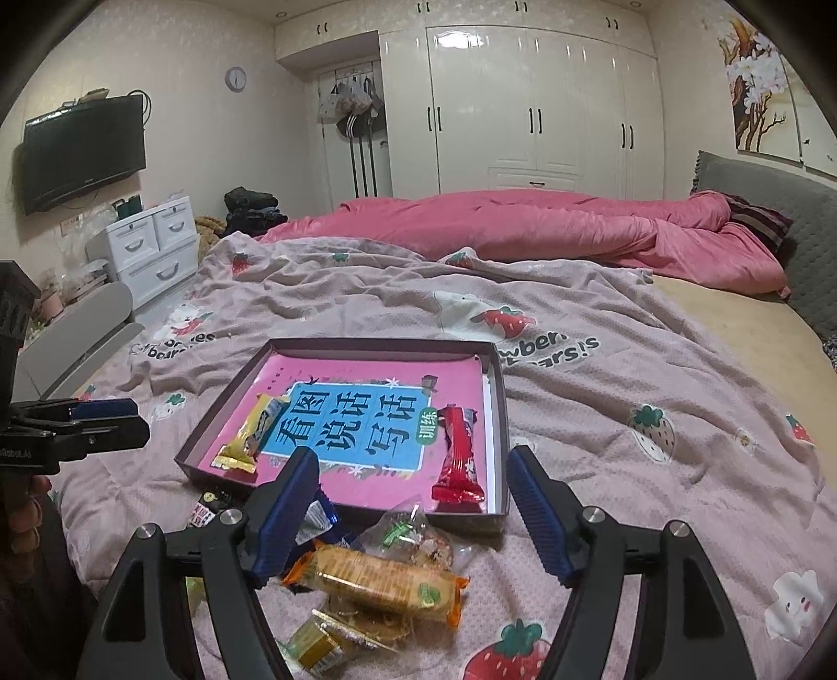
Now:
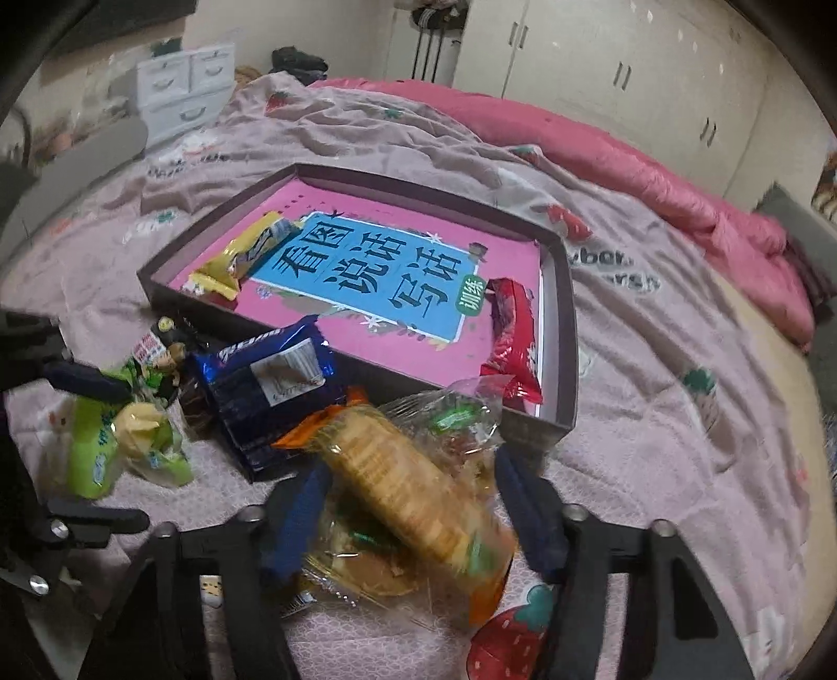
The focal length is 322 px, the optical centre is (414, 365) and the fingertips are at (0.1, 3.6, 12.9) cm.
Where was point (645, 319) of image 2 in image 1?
[582, 388]
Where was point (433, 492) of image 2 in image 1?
[383, 574]
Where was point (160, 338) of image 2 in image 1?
[208, 507]
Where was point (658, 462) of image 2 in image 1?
[612, 507]
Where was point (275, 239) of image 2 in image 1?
[271, 417]
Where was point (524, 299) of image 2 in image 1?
[461, 423]
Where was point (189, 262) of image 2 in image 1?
[210, 445]
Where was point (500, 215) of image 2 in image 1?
[443, 344]
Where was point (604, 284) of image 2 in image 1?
[541, 371]
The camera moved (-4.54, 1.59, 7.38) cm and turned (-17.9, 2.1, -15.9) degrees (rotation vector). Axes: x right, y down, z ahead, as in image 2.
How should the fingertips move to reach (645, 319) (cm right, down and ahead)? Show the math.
Same point in image 1: (582, 388)
Lens distortion: too large to triangulate
Depth ≈ 23.7 cm
Right of the camera ≈ 21.1 cm
Down from the camera ≈ -4.2 cm
Offset = (right, down, depth) - fingertips = (21.1, -4.2, 23.7) - (0.1, 3.6, 12.9) = (21.0, -7.8, 10.8) cm
Is that point where the fingertips would close? no
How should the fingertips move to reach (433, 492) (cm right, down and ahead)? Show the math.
Same point in image 1: (383, 574)
Lens distortion: too large to triangulate
Depth ≈ 9.7 cm
Right of the camera ≈ 0.6 cm
Down from the camera ≈ 4.1 cm
Offset = (right, down, depth) - fingertips = (0.6, 4.1, 9.7) - (0.1, 3.6, 12.9) = (0.5, 0.5, -3.2) cm
Is that point where the fingertips would close? maybe
